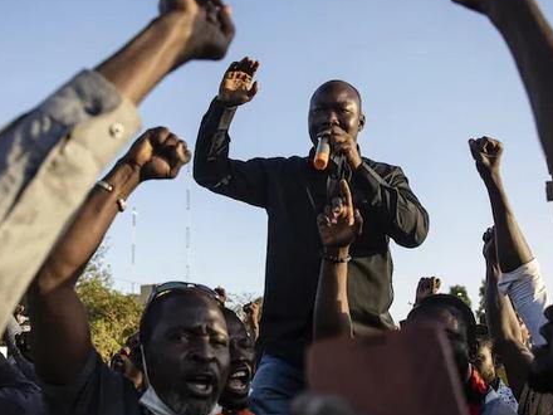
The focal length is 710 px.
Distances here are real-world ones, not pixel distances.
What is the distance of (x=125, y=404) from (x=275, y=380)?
3.70 ft

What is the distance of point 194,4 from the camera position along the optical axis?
1.68 metres

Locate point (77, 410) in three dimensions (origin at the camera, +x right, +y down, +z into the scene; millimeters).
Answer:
(-736, 752, 2660)

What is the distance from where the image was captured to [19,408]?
358cm

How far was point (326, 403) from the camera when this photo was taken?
2.91 ft

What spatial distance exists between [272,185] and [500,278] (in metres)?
1.47

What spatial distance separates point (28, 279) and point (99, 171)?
0.81ft

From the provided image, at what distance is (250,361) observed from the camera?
4.71 metres

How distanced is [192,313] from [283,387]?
831mm

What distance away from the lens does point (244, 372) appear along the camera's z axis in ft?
15.3

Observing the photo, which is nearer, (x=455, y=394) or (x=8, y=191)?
(x=455, y=394)

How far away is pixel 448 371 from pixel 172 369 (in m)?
2.24

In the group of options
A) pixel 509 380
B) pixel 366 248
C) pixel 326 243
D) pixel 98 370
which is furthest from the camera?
pixel 509 380

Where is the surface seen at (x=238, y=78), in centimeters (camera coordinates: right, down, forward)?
(-22, -74, 408)

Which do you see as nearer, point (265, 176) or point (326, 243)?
point (326, 243)

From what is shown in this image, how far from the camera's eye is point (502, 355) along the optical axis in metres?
4.54

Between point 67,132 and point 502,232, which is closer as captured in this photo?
point 67,132

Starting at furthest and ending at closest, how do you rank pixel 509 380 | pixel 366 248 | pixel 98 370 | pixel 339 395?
pixel 509 380
pixel 366 248
pixel 98 370
pixel 339 395

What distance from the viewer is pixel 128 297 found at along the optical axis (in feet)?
119

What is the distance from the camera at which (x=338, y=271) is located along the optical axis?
135 inches

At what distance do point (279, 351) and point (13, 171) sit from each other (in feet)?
9.20

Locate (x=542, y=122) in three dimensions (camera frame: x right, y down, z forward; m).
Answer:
(0.50, -0.16, 1.32)

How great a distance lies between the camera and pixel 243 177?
4348mm
